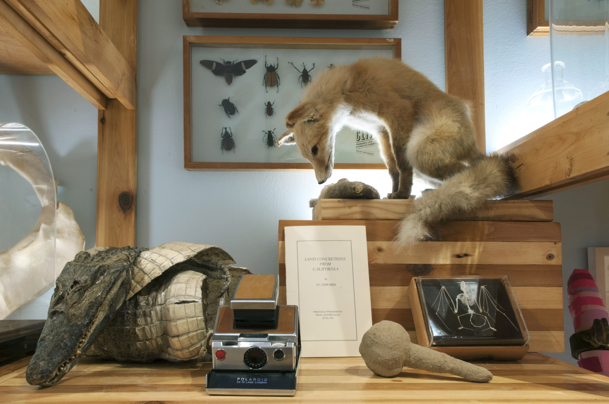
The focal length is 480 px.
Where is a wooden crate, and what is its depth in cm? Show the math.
Location: (461, 255)
Endpoints: (280, 231), (561, 275)
Apparent size = √((561 - 280)² + (275 - 231)²) = 284 px
Real size ≈ 45.9 cm
Distance from the camera = focal length · real size / apparent size = 480 · 45.9 / 284 = 77.6 cm
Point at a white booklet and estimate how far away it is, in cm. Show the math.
Location: (329, 286)
Endpoints: (323, 226), (336, 356)
Apparent size = √((336 - 323)² + (356 - 226)²) = 131 px
Real size ≈ 20.5 cm
Distance from the camera = focal length · real size / apparent size = 480 · 20.5 / 131 = 75.1 cm
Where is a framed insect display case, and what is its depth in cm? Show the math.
Location: (263, 100)
Endpoints: (185, 112), (399, 58)
Apparent size = √((399 - 185)² + (112 - 58)²) = 221 px
Real size ≈ 45.3 cm
Distance from the camera = focal length · real size / apparent size = 480 · 45.3 / 221 = 98.4 cm
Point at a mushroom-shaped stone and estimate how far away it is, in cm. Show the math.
Location: (405, 353)
Endpoints: (362, 341), (492, 377)
Apparent size = √((492 - 362)² + (377 - 341)²) = 135 px
Real size ≈ 17.0 cm
Distance from the camera = focal length · real size / apparent size = 480 · 17.0 / 135 = 60.4 cm
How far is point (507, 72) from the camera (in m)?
1.027
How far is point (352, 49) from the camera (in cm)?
100.2
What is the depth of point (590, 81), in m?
0.737
